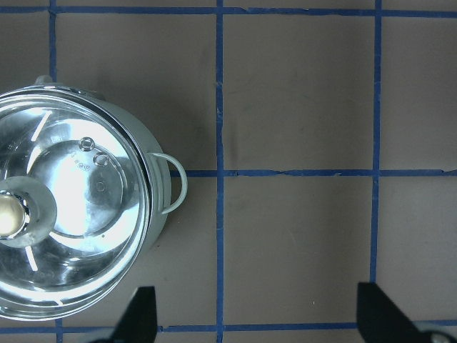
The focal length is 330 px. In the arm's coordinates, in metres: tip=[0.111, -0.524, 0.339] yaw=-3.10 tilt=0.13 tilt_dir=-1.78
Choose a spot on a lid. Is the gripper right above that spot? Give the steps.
Lid: pixel (75, 214)
Spot straight below the gripper: (231, 212)
Offset right in the image ≈ -0.214 m
Offset up in the image ≈ 0.007 m
Image right, in the arm's axes = (cos(yaw), sin(yaw)) = (cos(-3.10), sin(-3.10)) = (-0.999, -0.042)
Image up, in the arm's axes = (-sin(yaw), cos(yaw)) = (0.042, -0.999)
Move = offset right × image right + offset up × image up = -0.214 × (-0.999, -0.042) + 0.007 × (0.042, -0.999) = (0.214, 0.002) m
Goal = tip + move = (0.111, -0.524) + (0.214, 0.002) = (0.325, -0.522) m
Length of the move = √(0.214² + 0.002²) = 0.214 m
Lined up (within 0.02 m)? 0.214 ≥ 0.02, so no
